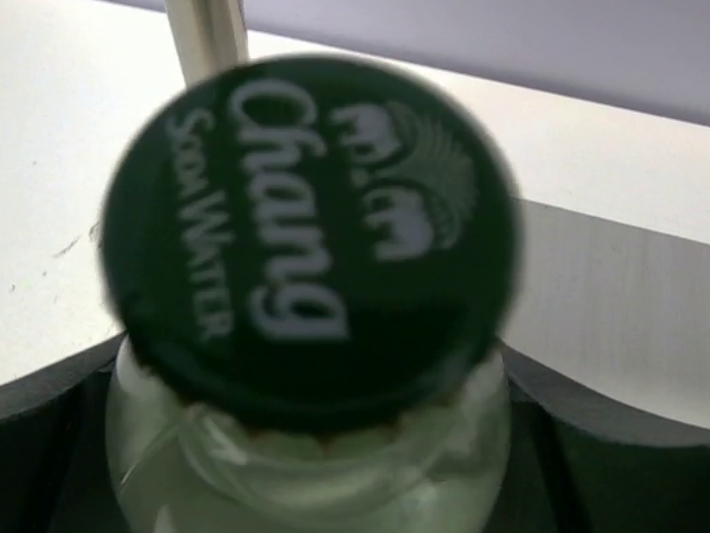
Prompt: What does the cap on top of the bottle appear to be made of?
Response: Painted metal

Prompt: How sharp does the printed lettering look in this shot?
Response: Somewhat blurry, but readable

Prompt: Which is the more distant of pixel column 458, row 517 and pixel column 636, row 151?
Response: pixel column 636, row 151

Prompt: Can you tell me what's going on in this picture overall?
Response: A bottle with a green Chang Soda Water cap is seen close up from above, filling much of the view. Behind it are pale, flat surfaces, with dark shapes at the lower left and right edges.

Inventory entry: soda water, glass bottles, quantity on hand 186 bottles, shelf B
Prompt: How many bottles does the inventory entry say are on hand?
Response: The entry lists 186 bottles on hand.

